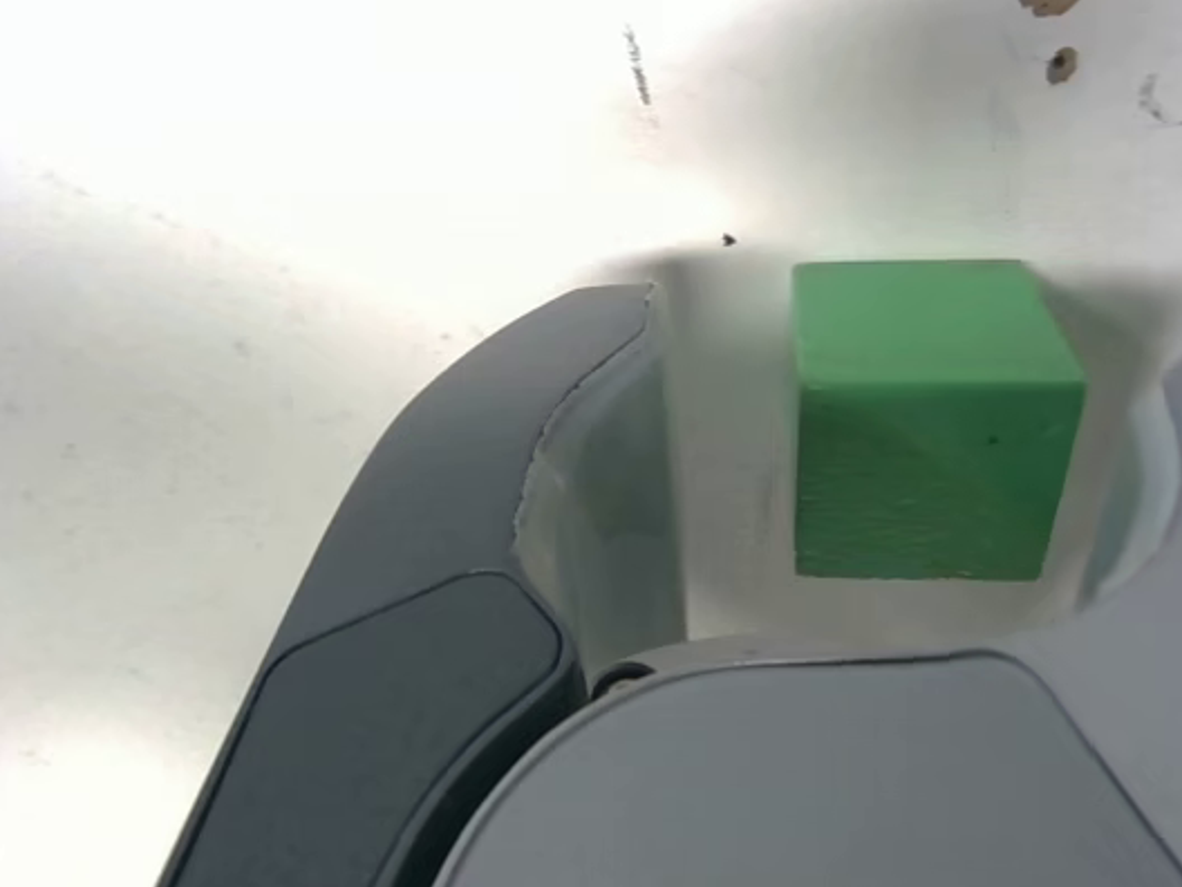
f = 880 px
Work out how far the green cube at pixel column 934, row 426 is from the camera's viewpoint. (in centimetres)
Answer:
12.0 cm
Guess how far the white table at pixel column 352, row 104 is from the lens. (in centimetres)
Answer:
15.0 cm
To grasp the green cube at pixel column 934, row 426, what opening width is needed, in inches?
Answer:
1.5 in
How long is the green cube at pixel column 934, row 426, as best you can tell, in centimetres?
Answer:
5.4 cm
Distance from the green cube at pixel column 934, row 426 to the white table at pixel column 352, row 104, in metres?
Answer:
0.110 m
